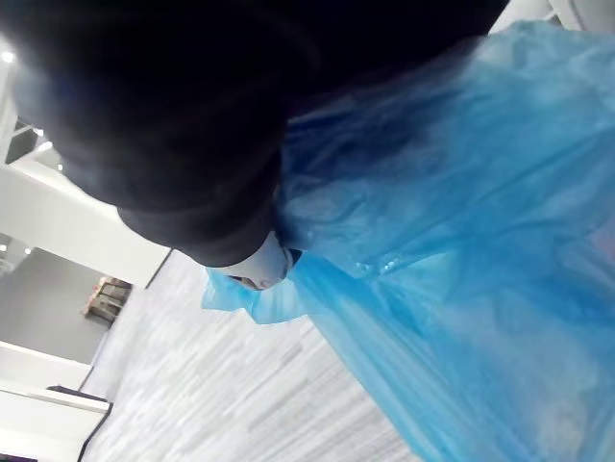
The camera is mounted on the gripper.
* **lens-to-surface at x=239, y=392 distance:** 1.217 m.
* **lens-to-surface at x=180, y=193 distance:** 0.062 m.
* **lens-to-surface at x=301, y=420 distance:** 0.887 m.
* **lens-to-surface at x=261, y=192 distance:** 0.078 m.
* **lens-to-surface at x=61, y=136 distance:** 0.052 m.
